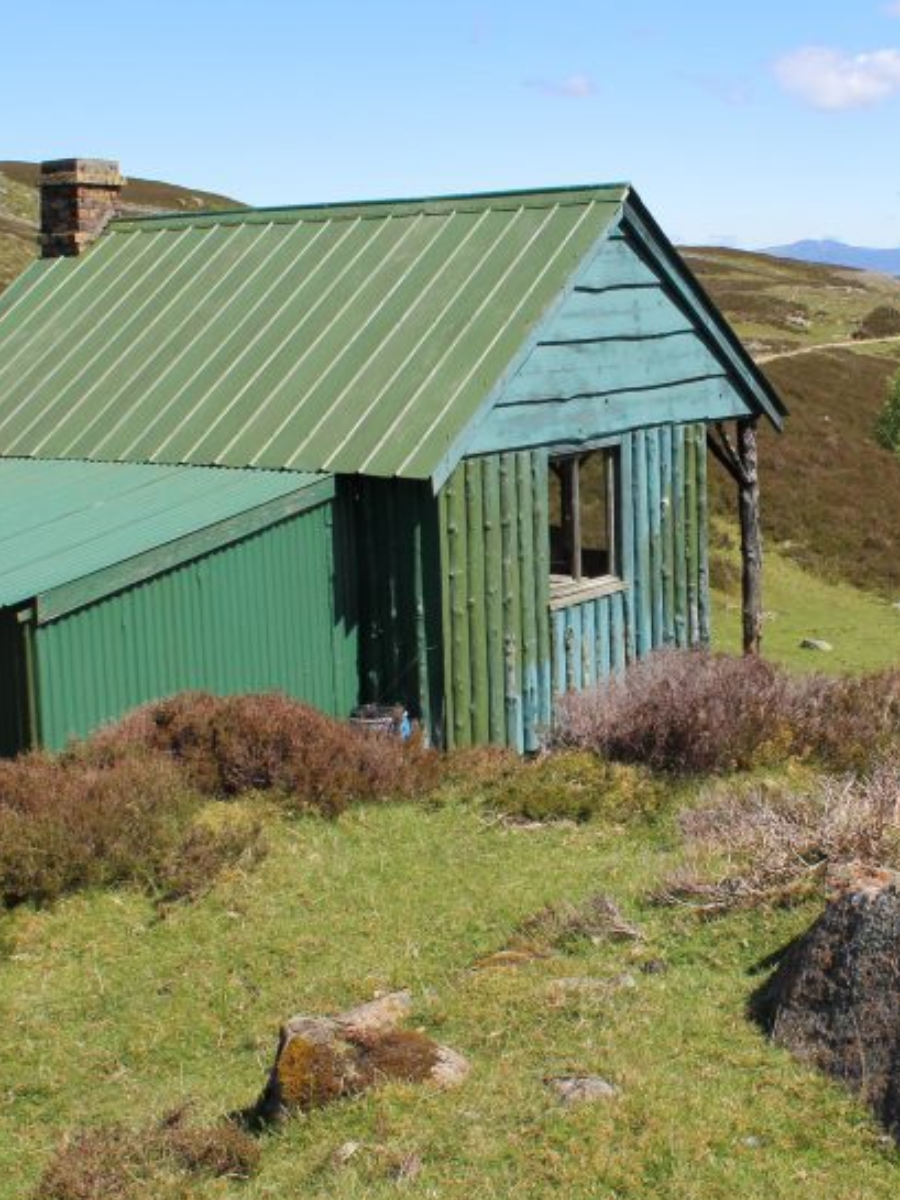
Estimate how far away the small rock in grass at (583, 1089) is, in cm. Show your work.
Edges: (551, 1092), (618, 1087)
True span: about 30.7 cm
Span in pixels = sqrt((618 - 551)^2 + (1092 - 1087)^2) = 67 px
Focal length: about 1610 px
Depth = focal length * true span / span in pixels = 1610 * 30.7 / 67 = 737.7 cm
